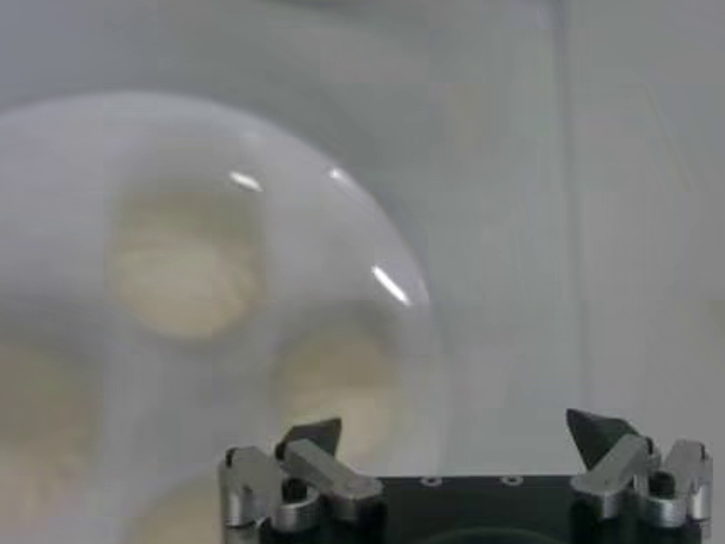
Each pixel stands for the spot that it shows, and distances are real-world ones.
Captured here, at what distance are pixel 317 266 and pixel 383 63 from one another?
0.159 metres

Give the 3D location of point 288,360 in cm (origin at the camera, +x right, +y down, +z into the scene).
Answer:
(-4.2, 5.1, 33.3)

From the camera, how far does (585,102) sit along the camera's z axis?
0.506 meters

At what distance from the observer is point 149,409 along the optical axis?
29.7 cm

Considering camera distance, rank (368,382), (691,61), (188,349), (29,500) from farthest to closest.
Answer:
(691,61)
(368,382)
(188,349)
(29,500)

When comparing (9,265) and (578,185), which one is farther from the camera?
(578,185)

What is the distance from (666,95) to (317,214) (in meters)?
0.321

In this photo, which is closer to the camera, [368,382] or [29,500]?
[29,500]

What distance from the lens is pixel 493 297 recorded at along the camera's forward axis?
0.424 metres

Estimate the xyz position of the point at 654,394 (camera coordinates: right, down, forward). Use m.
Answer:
(0.234, 0.098, 0.422)

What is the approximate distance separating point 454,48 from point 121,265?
0.958 feet

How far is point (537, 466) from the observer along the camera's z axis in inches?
16.62

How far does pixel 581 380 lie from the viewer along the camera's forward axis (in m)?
0.461

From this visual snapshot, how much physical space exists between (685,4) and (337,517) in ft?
1.639

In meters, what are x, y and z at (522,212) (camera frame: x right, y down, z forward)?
(0.132, -0.049, 0.451)

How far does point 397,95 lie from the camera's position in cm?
40.5

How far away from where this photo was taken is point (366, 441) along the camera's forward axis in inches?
13.75

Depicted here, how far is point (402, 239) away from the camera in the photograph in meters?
0.366

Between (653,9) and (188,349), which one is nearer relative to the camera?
(188,349)

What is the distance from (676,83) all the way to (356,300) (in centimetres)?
32.9

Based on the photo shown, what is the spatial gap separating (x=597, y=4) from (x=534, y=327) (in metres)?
0.325

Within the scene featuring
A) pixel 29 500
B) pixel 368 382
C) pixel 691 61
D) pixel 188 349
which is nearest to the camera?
pixel 29 500

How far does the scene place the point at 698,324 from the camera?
39.8 cm
